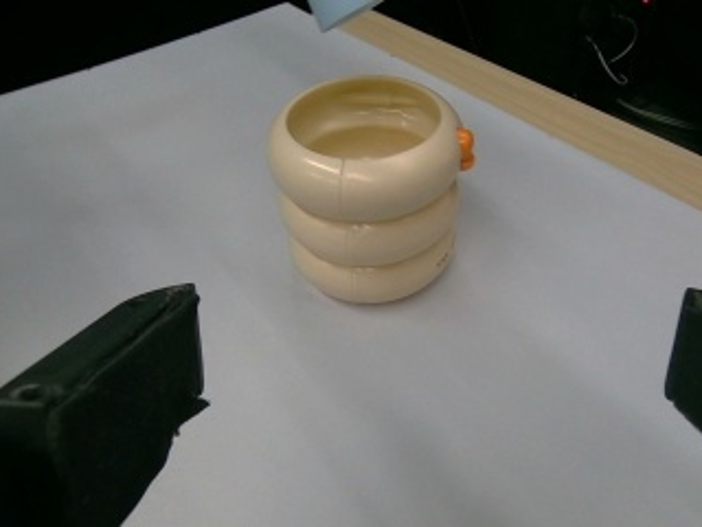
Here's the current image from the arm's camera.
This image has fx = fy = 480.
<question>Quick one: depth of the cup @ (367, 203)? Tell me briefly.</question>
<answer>The depth is 221 mm.</answer>
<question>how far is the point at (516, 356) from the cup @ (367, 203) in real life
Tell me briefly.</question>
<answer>It comes to 116 mm.</answer>
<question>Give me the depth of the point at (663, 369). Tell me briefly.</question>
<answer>It's about 235 mm away.</answer>
